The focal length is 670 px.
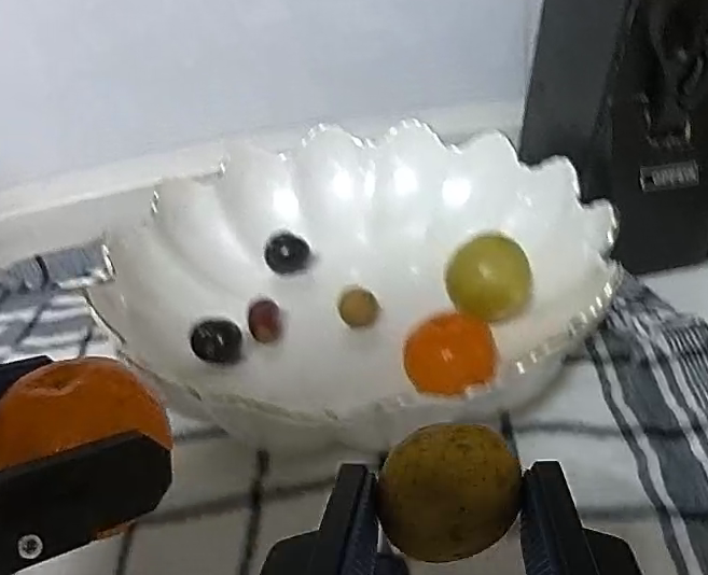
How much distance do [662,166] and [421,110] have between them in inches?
8.50

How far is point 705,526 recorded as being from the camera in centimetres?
24.2

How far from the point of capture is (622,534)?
0.814 ft

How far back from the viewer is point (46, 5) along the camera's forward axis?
0.424 meters

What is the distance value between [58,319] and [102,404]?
33.2cm

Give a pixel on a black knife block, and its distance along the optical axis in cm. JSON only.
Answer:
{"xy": [639, 99], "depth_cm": 34.6}

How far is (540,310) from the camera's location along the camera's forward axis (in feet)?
1.133

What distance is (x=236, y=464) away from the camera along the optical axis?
1.021 feet

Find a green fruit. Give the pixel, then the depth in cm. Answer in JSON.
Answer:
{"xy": [488, 271], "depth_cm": 34.2}

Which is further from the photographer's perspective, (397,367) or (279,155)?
(279,155)

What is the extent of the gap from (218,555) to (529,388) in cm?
15.3

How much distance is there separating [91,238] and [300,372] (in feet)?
0.848

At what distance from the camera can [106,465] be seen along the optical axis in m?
0.123

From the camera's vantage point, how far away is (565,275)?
0.345 m

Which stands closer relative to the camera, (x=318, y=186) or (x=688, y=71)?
(x=688, y=71)

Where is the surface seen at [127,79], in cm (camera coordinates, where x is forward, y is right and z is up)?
(46.9, -17.6, 15.7)

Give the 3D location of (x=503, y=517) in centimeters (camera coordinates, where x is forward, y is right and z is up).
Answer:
(11.2, 2.6, -4.1)

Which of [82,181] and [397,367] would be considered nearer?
[397,367]

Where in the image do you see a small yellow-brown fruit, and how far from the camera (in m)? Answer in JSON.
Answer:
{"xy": [449, 490], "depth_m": 0.110}

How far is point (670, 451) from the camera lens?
0.279 m

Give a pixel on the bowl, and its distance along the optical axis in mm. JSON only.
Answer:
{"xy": [330, 186], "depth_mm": 462}
